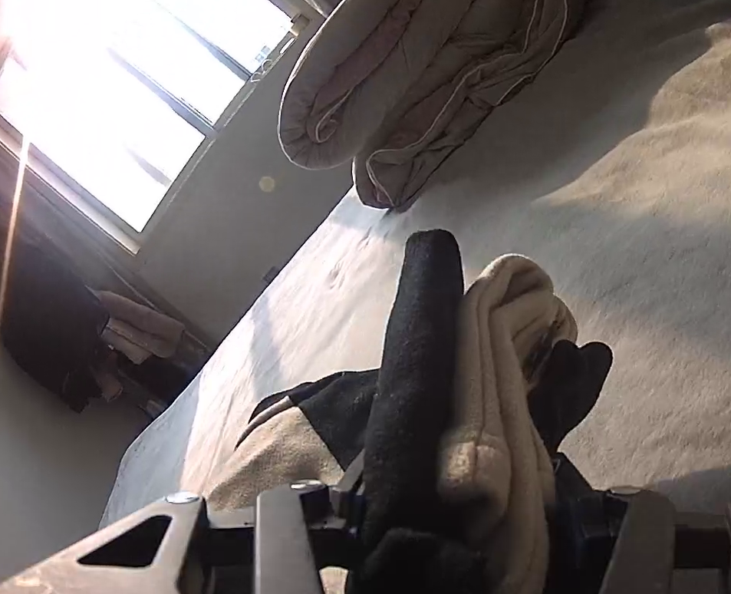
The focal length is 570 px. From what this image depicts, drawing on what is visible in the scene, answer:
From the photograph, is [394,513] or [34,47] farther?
[34,47]

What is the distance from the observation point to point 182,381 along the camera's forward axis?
107.73 inches

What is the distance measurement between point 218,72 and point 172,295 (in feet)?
3.550

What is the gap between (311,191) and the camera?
250.0 cm

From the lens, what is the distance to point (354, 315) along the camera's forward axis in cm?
69.7

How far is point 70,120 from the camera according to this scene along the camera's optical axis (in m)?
2.508

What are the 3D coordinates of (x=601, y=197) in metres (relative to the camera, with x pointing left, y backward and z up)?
(-0.161, -0.367, 0.071)

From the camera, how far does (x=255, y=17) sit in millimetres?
2324

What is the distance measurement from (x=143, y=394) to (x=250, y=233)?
3.210 feet

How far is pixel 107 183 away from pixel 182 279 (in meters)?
0.649

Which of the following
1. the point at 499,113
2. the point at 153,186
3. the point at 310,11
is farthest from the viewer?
the point at 153,186

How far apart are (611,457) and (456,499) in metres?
0.168

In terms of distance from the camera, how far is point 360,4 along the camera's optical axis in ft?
2.433

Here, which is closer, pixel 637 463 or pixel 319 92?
pixel 637 463

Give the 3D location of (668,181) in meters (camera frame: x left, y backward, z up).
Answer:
(-0.183, -0.310, 0.074)

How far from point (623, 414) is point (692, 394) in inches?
1.48

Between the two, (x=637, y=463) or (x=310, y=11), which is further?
(x=310, y=11)

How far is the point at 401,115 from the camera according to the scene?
0.824m

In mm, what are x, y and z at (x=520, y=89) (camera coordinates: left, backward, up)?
(-203, -724, 286)

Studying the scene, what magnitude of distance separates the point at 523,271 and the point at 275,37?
99.66 inches

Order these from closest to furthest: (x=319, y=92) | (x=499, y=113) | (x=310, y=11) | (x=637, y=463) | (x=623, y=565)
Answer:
(x=623, y=565) → (x=637, y=463) → (x=499, y=113) → (x=319, y=92) → (x=310, y=11)

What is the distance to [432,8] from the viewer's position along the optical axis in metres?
0.728

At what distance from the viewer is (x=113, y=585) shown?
5.8cm
